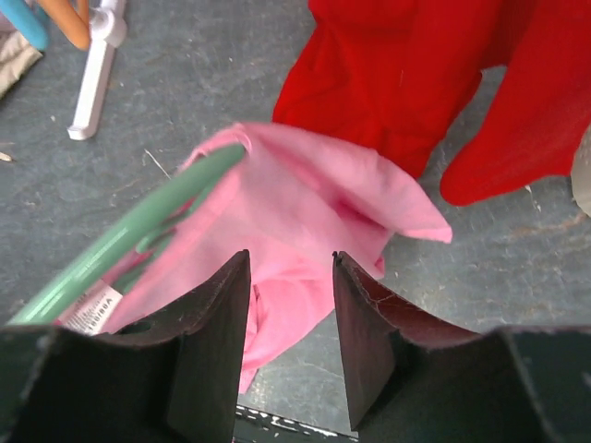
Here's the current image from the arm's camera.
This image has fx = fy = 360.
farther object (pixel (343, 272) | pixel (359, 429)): pixel (343, 272)
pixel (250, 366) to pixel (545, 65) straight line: 43 cm
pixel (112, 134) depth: 57 cm
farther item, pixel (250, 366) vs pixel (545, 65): pixel (250, 366)
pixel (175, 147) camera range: 54 cm
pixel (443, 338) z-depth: 7 cm
